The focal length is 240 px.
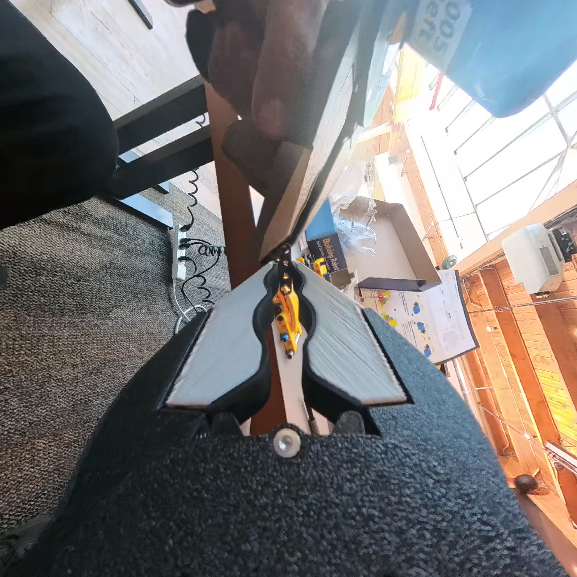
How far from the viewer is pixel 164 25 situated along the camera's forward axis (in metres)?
1.457

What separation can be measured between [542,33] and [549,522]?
24.211ft

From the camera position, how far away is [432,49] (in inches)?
5.33

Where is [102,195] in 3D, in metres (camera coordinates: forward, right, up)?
(0.832, -0.638, 0.320)

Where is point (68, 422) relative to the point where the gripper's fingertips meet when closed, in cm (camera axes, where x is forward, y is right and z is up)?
(45.3, -55.0, -35.1)

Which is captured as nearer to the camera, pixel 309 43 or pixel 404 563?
pixel 404 563

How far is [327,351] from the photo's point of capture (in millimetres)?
78

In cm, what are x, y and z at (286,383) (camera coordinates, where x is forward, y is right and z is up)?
(19.9, -0.2, -7.8)

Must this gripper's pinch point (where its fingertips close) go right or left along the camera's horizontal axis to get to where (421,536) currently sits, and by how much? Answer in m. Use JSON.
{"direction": "right", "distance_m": 0.022}

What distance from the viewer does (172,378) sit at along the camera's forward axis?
0.069 m

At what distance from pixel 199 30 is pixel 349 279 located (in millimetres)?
485

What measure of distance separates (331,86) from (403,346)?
0.107 metres

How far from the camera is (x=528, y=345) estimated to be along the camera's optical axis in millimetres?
4530

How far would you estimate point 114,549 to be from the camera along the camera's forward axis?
0.126 ft

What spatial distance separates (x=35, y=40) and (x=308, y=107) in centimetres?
30.9

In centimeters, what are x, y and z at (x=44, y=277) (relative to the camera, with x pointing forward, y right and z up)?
(62.6, -63.1, 2.9)

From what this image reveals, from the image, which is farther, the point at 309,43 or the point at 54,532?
the point at 309,43

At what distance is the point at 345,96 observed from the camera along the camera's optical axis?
119mm

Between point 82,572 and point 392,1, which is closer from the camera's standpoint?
point 82,572

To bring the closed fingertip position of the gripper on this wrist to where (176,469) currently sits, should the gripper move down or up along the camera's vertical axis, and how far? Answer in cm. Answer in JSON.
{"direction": "down", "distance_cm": 4.9}

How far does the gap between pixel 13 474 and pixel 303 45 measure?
0.854 meters

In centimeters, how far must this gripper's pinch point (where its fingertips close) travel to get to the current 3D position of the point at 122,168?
89.9

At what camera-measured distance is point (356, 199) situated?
507mm

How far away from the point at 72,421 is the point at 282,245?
806mm

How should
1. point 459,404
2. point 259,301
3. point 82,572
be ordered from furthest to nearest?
1. point 259,301
2. point 459,404
3. point 82,572

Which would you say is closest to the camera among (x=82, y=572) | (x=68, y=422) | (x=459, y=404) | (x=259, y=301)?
(x=82, y=572)

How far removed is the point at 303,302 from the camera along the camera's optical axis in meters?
0.104
